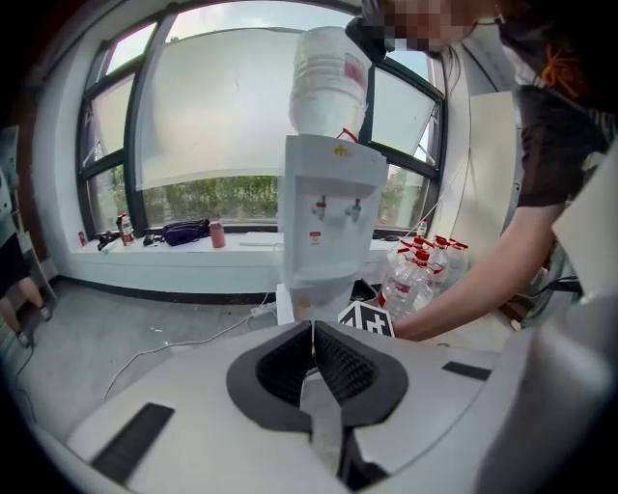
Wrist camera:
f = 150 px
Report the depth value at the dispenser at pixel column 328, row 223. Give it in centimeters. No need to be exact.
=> 41
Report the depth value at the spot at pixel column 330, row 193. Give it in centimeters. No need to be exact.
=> 37
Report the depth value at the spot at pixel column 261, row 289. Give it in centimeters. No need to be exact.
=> 82
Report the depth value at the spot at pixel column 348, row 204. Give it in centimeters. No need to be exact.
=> 40
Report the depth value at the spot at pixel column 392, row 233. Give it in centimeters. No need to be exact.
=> 122
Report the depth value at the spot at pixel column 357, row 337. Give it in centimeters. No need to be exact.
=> 8
